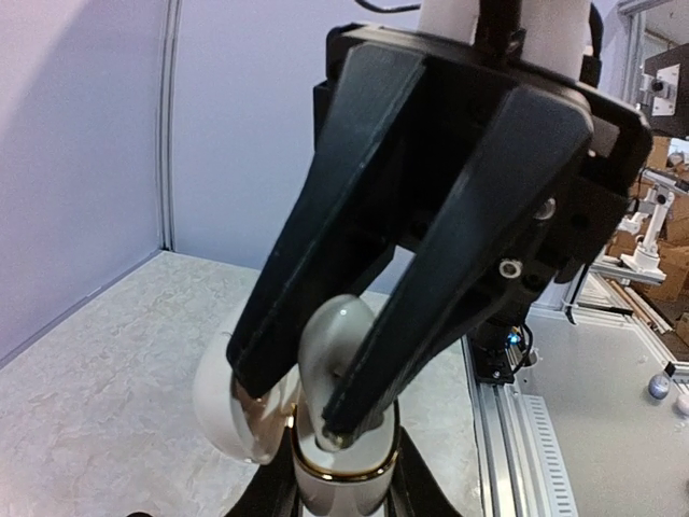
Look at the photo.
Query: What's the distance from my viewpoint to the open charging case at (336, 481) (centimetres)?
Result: 5.7
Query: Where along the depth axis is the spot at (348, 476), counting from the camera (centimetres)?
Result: 5.8
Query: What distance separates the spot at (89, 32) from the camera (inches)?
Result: 18.9
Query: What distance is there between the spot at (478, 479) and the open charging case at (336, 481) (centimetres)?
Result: 42.0
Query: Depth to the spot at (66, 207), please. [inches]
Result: 21.3
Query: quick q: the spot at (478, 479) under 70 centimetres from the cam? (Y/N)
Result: Y
